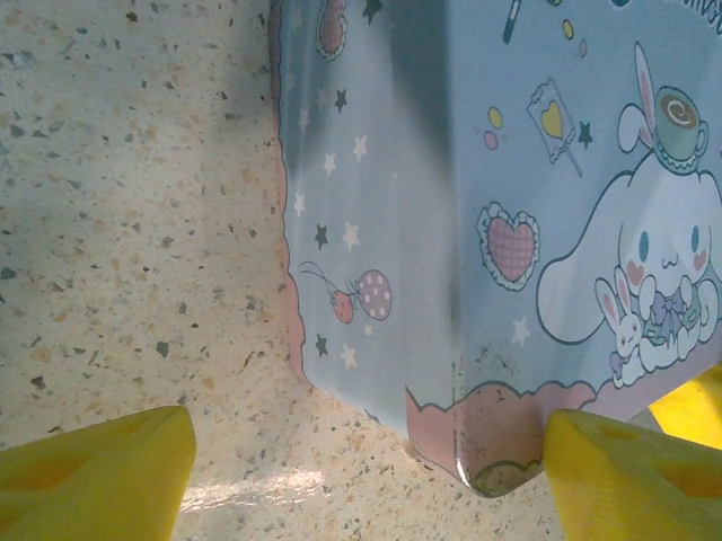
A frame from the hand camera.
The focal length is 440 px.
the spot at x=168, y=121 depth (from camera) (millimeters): 116
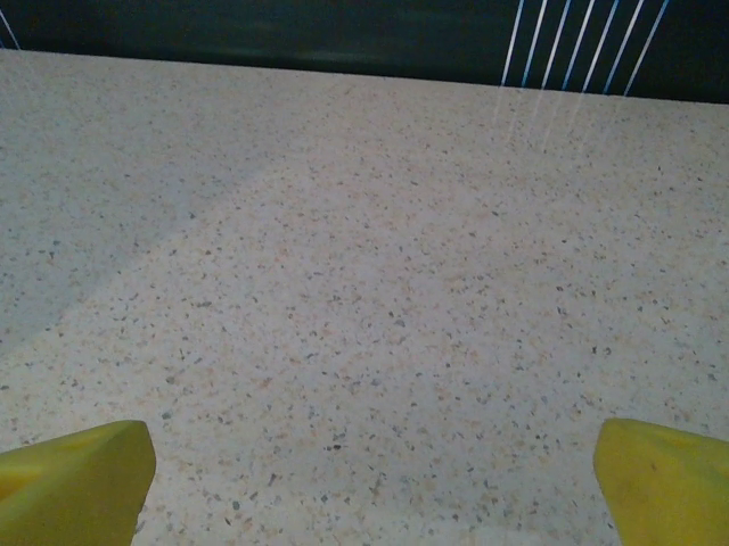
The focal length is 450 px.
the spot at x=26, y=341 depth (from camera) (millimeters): 215
